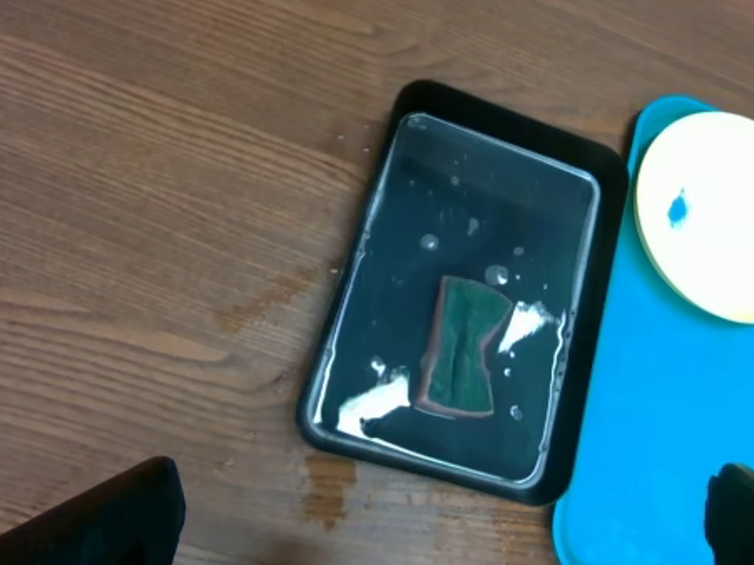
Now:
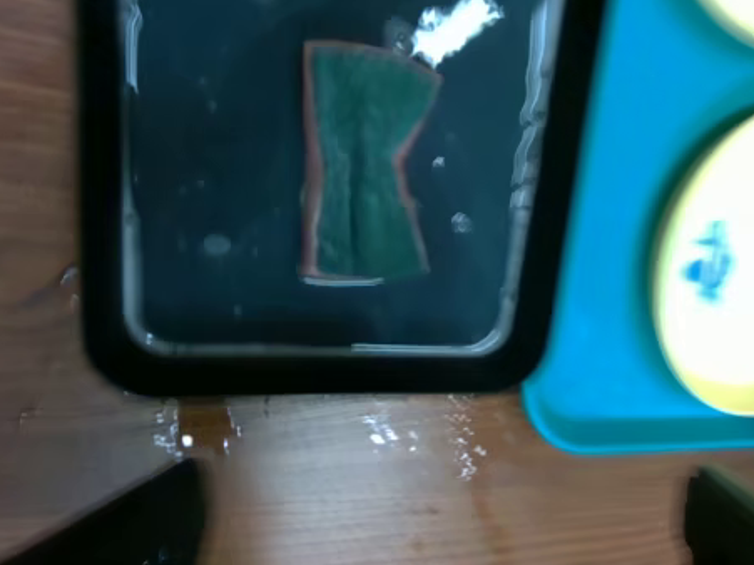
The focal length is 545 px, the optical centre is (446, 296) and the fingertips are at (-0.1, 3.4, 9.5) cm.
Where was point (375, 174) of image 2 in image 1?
[471, 346]
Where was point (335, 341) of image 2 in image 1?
[425, 452]
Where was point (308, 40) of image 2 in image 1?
[444, 275]
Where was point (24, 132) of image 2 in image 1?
[288, 299]
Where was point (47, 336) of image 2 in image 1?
[254, 415]
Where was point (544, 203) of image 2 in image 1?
[568, 386]
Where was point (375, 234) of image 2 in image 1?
[466, 379]
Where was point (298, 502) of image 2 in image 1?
out of view
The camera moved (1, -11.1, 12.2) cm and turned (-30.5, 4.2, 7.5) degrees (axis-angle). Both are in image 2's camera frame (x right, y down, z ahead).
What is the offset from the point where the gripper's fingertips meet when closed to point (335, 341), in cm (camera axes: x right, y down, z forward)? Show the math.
In image 1: (425, 452)
Lens distortion: small
Without the rotation = (425, 452) rotated by (30.5, -4.2, -7.5) degrees = (385, 160)
Parallax in y = 160 - 341 = -181 px
Pixels from centre = 160 - 296 = -136 px
Depth = (focal length * move down - pixels from centre * move ahead) / parallax = (545 * (-11.1) - (-136) * 12.2) / (-181) = (-6049.5 - (-1659.2)) / (-181) = -4390.3 / (-181) = 24.3 cm
Right of the camera = (x - centre x) * depth / focal length = (335 - 446) * 24.3 / 545 = -4.9 cm
Down from the camera = (y - centre y) * depth / focal length = (341 - 296) * 24.3 / 545 = 2.0 cm
From the fingertips = (right, down, depth) - fingertips = (-4.9, 2.0, 24.3) - (-0.1, 3.4, 9.5) = (-4.8, -1.4, 14.8) cm
If I closed now, would that point be between the fingertips? no
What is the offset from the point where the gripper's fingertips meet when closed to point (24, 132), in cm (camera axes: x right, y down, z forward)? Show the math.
In image 1: (288, 299)
Lens distortion: small
Without the rotation = (288, 299) rotated by (30.5, -4.2, -7.5) degrees = (197, 5)
Parallax in x = 197 - 24 = 173 px
Pixels from centre = 197 - 446 = -249 px
Depth = (focal length * move right - pixels from centre * move ahead) / parallax = (545 * 1 - (-249) * 12.2) / 173 = (545 - (-3037.8)) / 173 = 3582.8 / 173 = 20.7 cm
Right of the camera: about -16.3 cm
Down from the camera: about -6.3 cm
From the fingertips = (right, down, depth) - fingertips = (-16.3, -6.3, 20.7) - (-0.1, 3.4, 9.5) = (-16.2, -9.7, 11.2) cm
If I closed now, would that point be between the fingertips? no
